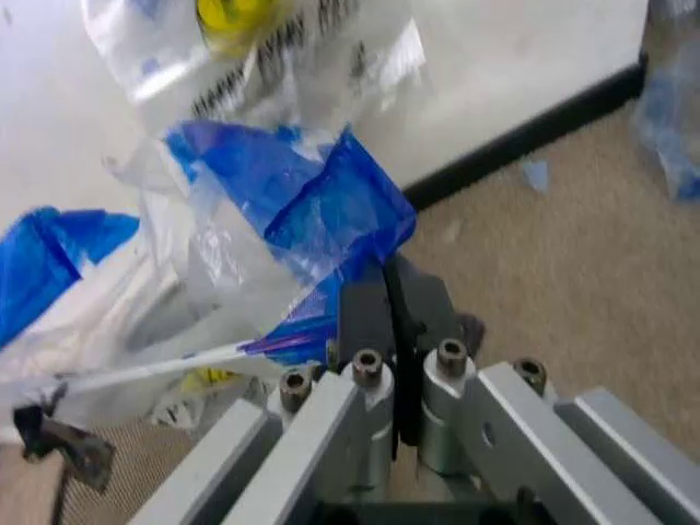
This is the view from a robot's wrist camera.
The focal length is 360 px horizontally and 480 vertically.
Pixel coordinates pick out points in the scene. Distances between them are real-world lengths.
The estimated distance from the spot at (488, 461) to the spot at (287, 41) is 39.8 centimeters.
The spot at (404, 88) is at a depth of 45.6 centimeters.
The z-distance from the camera to the spot at (488, 461) is 7.7 centimeters.
The spot at (376, 60) is at a depth of 43.8 centimeters.
